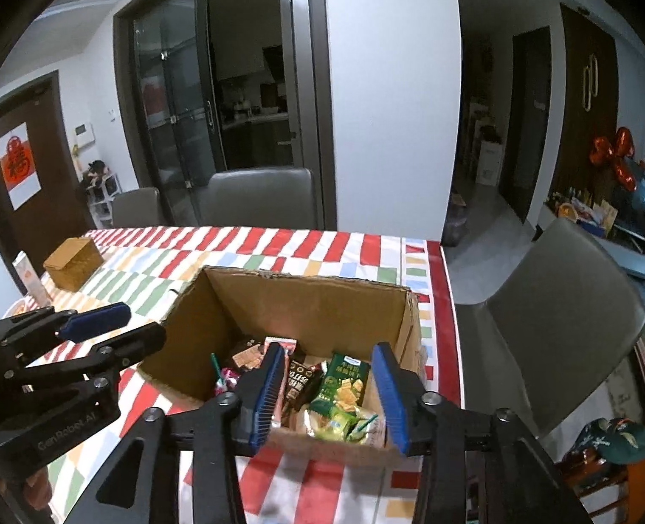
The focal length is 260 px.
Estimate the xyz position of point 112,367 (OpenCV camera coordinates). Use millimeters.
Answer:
(-104, 50, 90)

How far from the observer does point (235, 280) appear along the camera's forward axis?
10.88 inches

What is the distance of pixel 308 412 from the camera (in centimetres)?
25.3

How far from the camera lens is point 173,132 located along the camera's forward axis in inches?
56.85

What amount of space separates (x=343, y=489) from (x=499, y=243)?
2.173m

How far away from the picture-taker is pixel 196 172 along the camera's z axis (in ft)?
5.339

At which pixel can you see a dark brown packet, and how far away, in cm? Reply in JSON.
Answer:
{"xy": [299, 385], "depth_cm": 26.6}

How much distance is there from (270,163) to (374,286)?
3.557 metres

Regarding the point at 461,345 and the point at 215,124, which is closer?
the point at 461,345

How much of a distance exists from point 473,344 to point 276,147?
132.45 inches

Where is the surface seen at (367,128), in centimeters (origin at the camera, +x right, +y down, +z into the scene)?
(20.9, -63.2, 110.9)

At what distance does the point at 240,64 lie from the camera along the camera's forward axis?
271.9cm

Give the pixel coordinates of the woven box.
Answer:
[74,262]

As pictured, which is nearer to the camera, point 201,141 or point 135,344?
point 135,344

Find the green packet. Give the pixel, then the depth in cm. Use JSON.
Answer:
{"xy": [344, 383], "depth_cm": 27.6}

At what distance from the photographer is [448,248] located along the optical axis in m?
1.769

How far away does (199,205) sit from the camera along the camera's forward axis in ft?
5.859

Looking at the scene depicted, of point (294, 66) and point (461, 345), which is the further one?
point (294, 66)

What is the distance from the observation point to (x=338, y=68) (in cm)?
95.3

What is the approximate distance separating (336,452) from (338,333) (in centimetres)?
15.0
